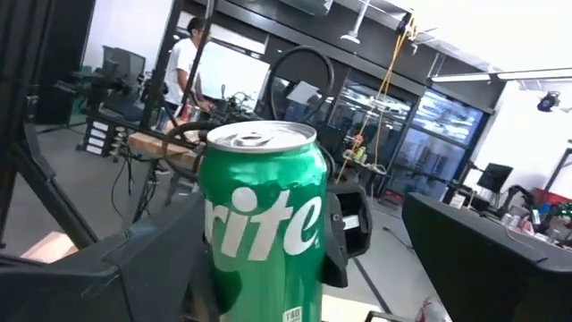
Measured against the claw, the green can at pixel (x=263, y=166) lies left.
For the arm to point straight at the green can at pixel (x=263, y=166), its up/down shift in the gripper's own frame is 0.9 centimetres up.
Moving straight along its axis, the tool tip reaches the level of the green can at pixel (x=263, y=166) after 1.9 centimetres.
